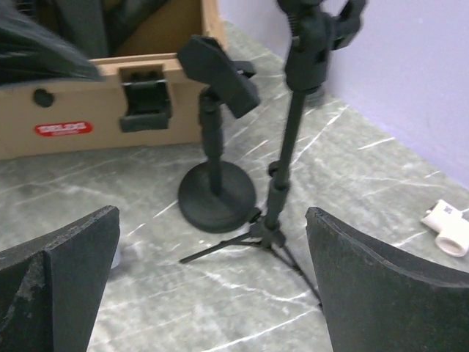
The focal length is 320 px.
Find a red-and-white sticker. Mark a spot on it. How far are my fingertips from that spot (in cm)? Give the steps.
Where the fingertips would meet: pixel (211, 214), depth ≈ 14.9 cm
Red-and-white sticker: pixel (52, 130), depth ≈ 43.7 cm
Forward = object depth - fingertip depth = 43.7 - 14.9 = 28.8 cm
Right of the fingertips ≈ -23.0 cm
Down from the fingertips ≈ -8.0 cm
Straight-line distance = √(forward² + right² + down²) = √(28.8² + (-23.0)² + (-8.0)²) = 37.7 cm
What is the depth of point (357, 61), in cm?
49.7
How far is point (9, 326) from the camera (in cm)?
7.5
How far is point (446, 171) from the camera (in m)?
0.468
